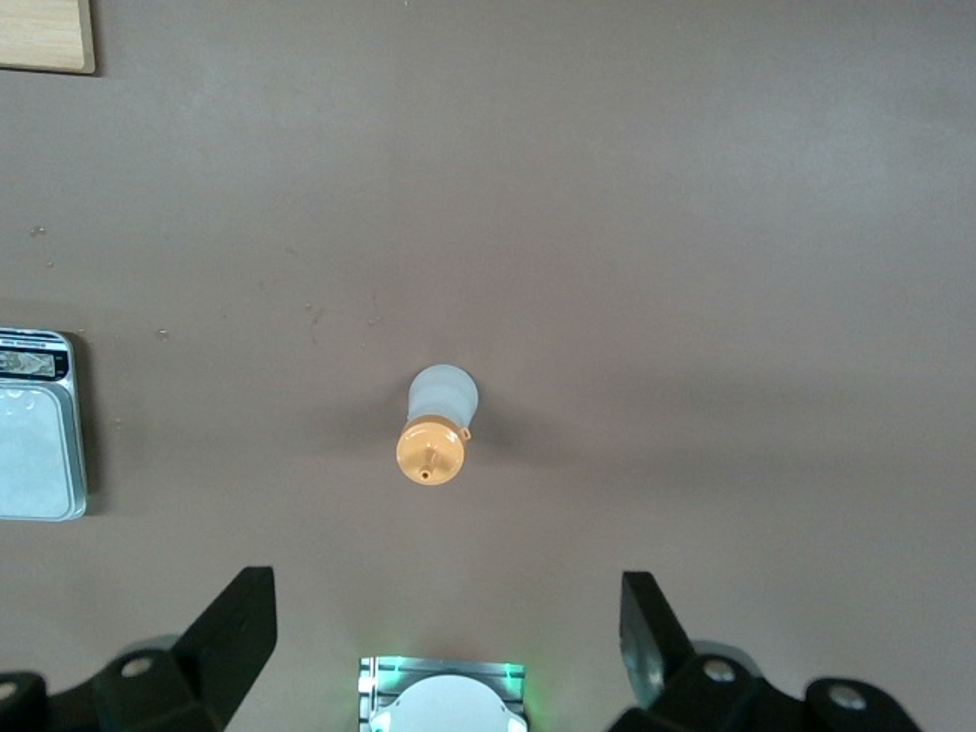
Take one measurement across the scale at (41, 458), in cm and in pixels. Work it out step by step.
Real span ≈ 19.6 cm
Edges: (43, 331), (43, 520)
Apparent span = 520 - 331 = 189 px
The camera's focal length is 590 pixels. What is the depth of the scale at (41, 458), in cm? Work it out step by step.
Distance from the camera = focal length * real span / apparent span = 590 * 19.6 / 189 = 61.2 cm
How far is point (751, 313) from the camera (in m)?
0.597
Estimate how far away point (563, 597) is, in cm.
67.8
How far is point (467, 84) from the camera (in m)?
0.540
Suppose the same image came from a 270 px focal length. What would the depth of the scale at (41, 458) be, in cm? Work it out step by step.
Distance from the camera = focal length * real span / apparent span = 270 * 19.6 / 189 = 28.0 cm
